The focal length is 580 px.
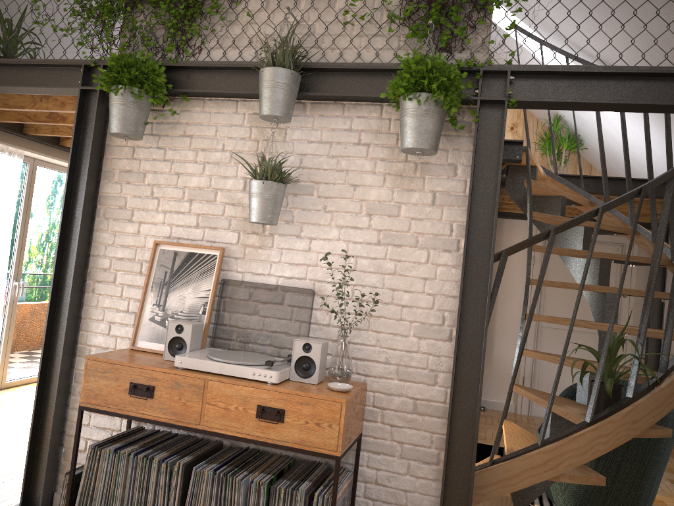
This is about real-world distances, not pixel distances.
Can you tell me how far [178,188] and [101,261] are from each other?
2.01 feet

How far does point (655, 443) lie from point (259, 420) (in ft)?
9.03

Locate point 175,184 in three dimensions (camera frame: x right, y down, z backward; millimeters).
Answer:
(-890, -242, -3212)

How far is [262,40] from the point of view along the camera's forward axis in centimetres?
289

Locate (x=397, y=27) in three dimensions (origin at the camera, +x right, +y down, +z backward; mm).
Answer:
(304, -1014, -2947)

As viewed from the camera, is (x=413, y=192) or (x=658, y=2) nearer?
(x=413, y=192)

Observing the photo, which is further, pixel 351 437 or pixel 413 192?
pixel 413 192

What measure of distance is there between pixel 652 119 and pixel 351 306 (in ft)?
11.2

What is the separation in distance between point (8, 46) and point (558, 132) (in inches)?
211

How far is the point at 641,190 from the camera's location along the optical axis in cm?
290

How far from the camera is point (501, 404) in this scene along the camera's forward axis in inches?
280

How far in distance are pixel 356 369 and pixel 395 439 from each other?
370 mm

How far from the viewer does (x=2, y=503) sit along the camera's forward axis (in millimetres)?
3236

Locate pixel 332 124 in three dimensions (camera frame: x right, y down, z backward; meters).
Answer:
(-0.02, -0.53, -3.01)

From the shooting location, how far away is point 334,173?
9.79ft

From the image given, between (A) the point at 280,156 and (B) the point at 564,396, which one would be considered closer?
(A) the point at 280,156

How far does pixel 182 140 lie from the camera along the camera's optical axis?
10.6 ft

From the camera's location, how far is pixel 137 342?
3031 millimetres

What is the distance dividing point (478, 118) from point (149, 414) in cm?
202

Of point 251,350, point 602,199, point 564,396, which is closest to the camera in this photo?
point 251,350

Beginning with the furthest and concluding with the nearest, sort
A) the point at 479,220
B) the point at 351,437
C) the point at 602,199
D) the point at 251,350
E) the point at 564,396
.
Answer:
1. the point at 602,199
2. the point at 564,396
3. the point at 251,350
4. the point at 479,220
5. the point at 351,437

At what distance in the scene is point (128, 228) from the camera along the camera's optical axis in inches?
128

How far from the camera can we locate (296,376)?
265cm
